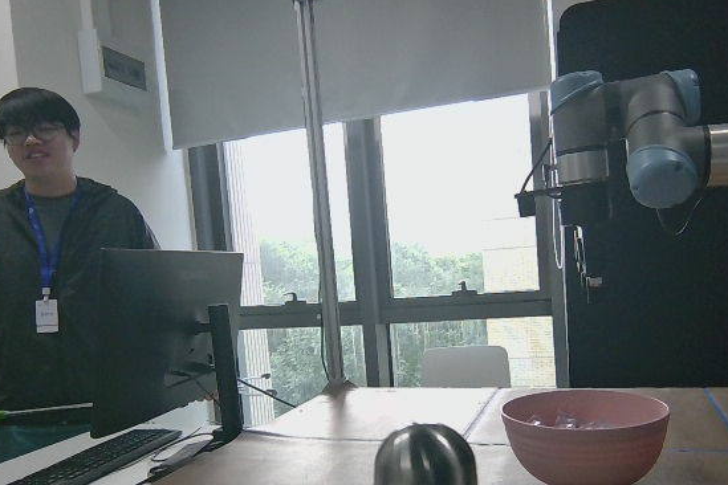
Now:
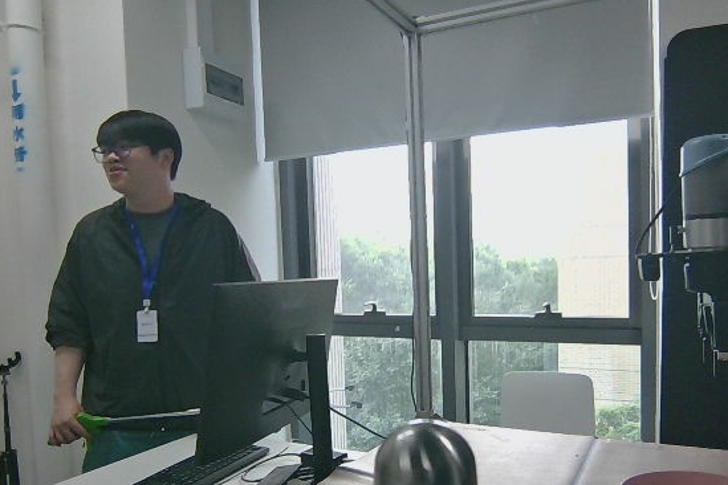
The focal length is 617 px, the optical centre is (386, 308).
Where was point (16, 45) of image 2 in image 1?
out of view
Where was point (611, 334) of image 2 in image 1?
[524, 307]
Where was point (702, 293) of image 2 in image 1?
[575, 228]
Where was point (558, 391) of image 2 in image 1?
[475, 362]
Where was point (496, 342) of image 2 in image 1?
[416, 323]
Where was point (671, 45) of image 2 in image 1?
[563, 19]
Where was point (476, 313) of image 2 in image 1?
[395, 295]
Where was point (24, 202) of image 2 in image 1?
out of view
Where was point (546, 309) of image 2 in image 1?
[462, 287]
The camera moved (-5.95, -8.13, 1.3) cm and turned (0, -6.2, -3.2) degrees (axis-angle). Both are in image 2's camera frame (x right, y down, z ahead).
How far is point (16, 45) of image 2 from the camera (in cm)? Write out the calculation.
Same point in image 1: out of view, so can't triangulate
Depth ≈ 221.9 cm
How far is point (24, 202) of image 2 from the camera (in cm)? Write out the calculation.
Same point in image 1: out of view, so can't triangulate
Depth ≈ 223.4 cm
